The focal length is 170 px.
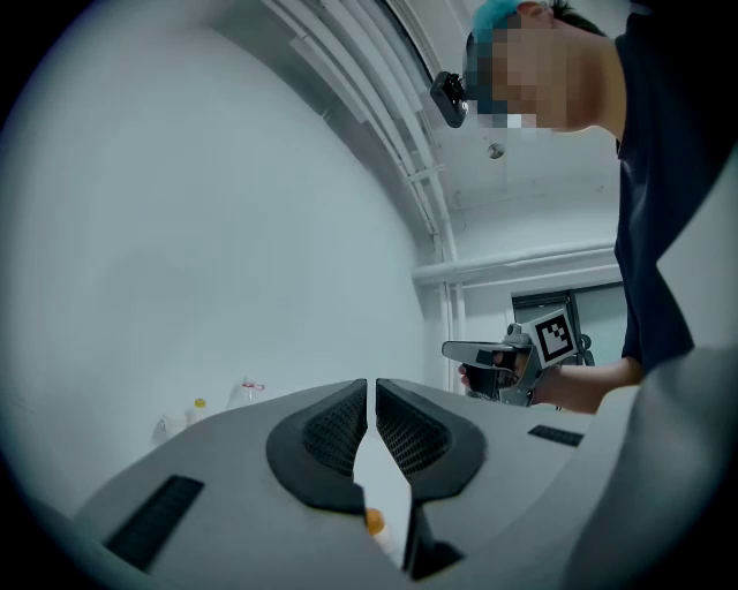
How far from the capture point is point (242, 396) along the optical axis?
421 millimetres

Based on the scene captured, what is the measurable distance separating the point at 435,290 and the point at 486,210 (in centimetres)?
147.6

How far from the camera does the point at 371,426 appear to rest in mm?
1039

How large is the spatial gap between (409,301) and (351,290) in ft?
3.474

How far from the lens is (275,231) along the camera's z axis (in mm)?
656

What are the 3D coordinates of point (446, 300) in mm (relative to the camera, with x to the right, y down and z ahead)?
(975, 87, 2111)

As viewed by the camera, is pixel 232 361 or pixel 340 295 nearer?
pixel 232 361

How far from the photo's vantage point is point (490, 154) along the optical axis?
133.6 cm

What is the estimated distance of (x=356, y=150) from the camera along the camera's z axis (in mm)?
1372

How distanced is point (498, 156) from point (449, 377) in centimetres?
256.3

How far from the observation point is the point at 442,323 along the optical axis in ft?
6.745

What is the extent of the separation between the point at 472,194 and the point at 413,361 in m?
2.619

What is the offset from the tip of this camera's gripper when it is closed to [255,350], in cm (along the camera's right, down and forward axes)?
(-41.3, 15.0, 42.3)

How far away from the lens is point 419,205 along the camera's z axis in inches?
76.62

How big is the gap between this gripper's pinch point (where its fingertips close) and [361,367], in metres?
1.023

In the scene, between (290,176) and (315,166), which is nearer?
(290,176)

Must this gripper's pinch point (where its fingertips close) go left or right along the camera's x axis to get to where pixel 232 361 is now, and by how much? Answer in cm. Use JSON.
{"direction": "left", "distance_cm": 45.5}

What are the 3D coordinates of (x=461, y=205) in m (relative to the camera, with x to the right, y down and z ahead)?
(1.434, -1.379, 2.378)

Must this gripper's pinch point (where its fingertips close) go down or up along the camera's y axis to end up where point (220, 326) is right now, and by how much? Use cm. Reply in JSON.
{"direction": "down", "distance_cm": 5.2}

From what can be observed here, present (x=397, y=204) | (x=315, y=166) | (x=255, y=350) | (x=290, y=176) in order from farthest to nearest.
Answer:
(x=397, y=204), (x=315, y=166), (x=290, y=176), (x=255, y=350)

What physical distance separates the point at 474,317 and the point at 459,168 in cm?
205.7

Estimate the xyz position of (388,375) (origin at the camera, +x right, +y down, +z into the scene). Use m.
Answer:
(0.141, 0.655, 1.310)

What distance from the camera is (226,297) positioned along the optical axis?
47.3 centimetres

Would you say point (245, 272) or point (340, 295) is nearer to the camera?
point (245, 272)

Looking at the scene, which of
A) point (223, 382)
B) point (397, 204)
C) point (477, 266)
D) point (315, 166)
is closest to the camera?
point (223, 382)

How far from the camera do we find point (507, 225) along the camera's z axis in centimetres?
196.9

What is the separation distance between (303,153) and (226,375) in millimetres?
1143
